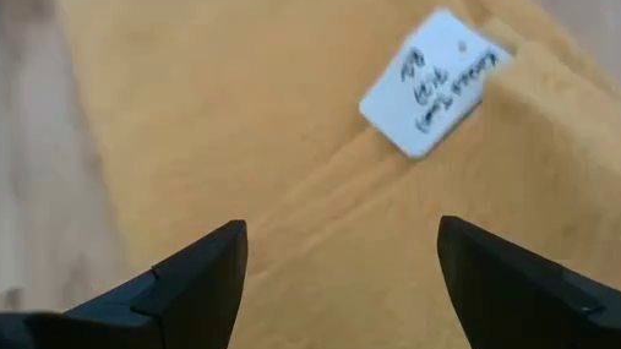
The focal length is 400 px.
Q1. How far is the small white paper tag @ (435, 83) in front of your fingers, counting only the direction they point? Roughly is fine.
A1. 6 centimeters

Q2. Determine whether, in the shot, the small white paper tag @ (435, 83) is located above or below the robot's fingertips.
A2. Above

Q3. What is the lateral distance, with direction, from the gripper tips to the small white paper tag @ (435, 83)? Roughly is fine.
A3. 4 centimeters to the right

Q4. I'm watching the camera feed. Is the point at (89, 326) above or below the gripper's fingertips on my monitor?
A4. Below

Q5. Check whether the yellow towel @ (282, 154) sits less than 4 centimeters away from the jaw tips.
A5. No

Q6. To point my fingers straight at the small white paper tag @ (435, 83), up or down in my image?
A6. Up

